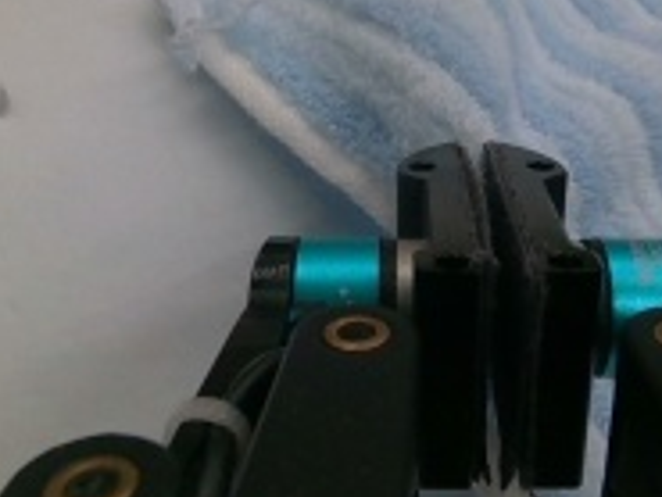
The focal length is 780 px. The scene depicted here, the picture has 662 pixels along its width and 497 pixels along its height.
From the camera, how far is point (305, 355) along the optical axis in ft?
0.23

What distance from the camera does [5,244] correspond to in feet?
0.42

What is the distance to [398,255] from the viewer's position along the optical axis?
8.5 centimetres

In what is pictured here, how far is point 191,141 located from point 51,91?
2.7 centimetres

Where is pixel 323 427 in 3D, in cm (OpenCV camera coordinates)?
(0.0, 1.4, 6.1)

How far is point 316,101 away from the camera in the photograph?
0.434ft

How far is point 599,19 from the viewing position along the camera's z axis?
0.536 feet

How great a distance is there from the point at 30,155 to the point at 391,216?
63 millimetres

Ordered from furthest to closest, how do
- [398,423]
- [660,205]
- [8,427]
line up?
1. [660,205]
2. [8,427]
3. [398,423]

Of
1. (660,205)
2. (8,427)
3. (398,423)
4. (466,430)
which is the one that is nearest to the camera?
(398,423)

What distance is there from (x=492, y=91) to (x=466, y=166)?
3.7cm

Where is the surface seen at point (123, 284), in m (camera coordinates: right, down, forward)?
(-0.032, 0.005, 0.126)

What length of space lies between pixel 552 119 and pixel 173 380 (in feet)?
0.27

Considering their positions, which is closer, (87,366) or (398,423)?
(398,423)

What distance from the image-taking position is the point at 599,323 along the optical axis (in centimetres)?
7.9

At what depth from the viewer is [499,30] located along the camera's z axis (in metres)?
0.15

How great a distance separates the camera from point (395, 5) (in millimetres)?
142

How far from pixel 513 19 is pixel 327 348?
0.11m

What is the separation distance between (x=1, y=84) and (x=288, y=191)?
56mm

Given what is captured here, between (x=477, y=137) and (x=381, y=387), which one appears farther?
(x=477, y=137)

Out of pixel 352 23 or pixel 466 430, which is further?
pixel 352 23

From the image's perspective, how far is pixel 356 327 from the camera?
0.240 ft

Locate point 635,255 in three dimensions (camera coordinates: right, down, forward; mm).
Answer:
(33, 1, 81)
